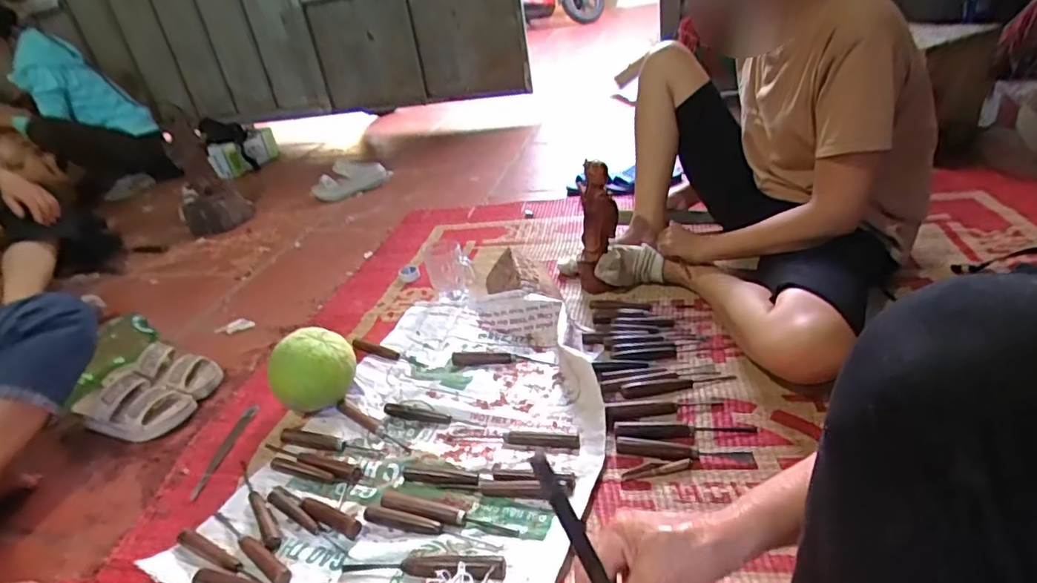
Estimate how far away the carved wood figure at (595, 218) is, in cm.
111.2
